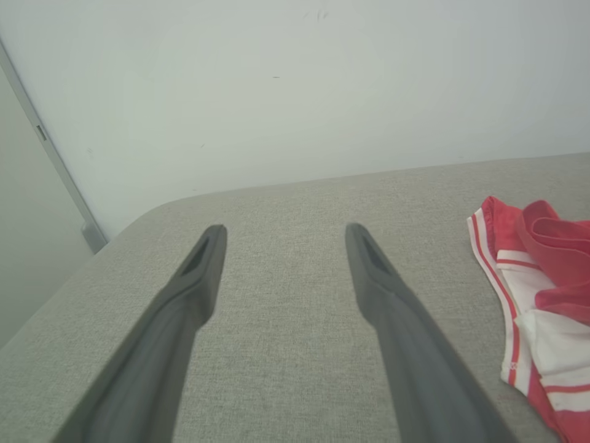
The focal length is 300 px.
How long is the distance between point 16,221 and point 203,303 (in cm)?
85.3

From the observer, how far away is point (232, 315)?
27.5cm

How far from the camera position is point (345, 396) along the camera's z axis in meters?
0.203

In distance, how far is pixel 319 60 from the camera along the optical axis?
59.1 cm

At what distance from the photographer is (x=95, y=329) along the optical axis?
30.0cm

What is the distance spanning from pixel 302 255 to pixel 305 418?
158 millimetres

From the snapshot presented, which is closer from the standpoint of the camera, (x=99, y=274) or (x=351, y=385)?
(x=351, y=385)

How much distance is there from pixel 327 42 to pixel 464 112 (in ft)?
1.043

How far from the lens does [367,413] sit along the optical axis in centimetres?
19.3

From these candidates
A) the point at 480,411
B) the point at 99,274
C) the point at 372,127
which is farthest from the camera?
the point at 372,127

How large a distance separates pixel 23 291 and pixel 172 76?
1.992 feet

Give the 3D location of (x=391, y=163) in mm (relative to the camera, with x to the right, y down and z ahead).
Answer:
(223, -132, 679)

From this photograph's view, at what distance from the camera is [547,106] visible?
57.6 cm

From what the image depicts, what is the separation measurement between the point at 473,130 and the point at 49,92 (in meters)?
0.987

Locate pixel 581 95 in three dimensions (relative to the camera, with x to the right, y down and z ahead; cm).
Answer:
(57.5, -25.2, 55.7)

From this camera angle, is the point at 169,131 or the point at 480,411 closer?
the point at 480,411

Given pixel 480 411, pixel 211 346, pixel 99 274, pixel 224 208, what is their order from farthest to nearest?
pixel 224 208 → pixel 99 274 → pixel 211 346 → pixel 480 411

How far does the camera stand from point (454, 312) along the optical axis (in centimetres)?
23.4

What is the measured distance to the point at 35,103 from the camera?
71.4cm

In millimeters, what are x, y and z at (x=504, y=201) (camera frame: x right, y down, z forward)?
(245, -23, 340)

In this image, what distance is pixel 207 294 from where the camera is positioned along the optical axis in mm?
84

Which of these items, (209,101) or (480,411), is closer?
(480,411)

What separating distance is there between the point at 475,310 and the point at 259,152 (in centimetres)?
57.7
